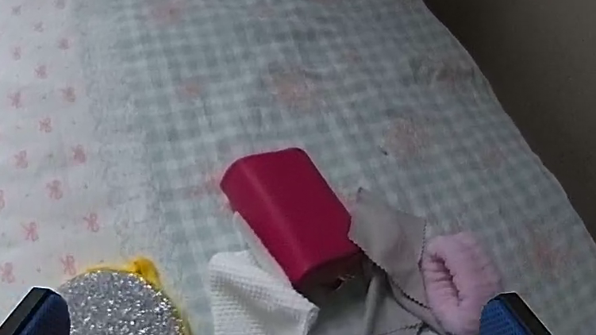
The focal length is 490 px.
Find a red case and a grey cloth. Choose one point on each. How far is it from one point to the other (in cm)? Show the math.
Red case: at (289, 225), depth ≈ 32.2 cm
Grey cloth: at (387, 272), depth ≈ 33.5 cm
Offset across the image ≈ 7.9 cm
Depth offset = 33.5 - 32.2 = 1.3 cm
Total distance = √(offset across the image² + depth offset²) = √(7.9² + 1.3²) = 8.0 cm
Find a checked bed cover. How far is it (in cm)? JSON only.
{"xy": [134, 51], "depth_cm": 43.8}
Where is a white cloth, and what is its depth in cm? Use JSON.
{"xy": [256, 320], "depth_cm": 32.2}
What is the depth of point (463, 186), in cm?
41.8
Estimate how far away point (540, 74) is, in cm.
61.3
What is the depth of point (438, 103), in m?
0.471
